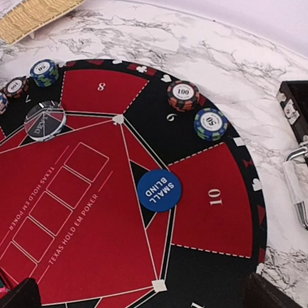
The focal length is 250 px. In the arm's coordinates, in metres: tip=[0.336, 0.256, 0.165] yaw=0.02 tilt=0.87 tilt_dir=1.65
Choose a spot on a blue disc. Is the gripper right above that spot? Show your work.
Blue disc: at (159, 189)
Going straight down, the gripper lands at: (152, 280)
Offset right in the picture: about 0.011 m
Offset up in the picture: about 0.097 m
Picture right, in the arm's axes = (cos(yaw), sin(yaw)) = (cos(0.02), sin(0.02)) = (1.000, 0.020)
Picture up, in the arm's axes = (-sin(yaw), cos(yaw)) = (-0.020, 1.000)
Move = offset right * picture right + offset up * picture up = 0.011 * (1.000, 0.020) + 0.097 * (-0.020, 1.000) = (0.009, 0.097) m
Goal = tip + move = (0.336, 0.256) + (0.009, 0.097) = (0.345, 0.353) m
Distance to move = sqrt(0.009^2 + 0.097^2) = 0.097 m
Lined up (within 0.02 m)? 0.097 >= 0.02, so no
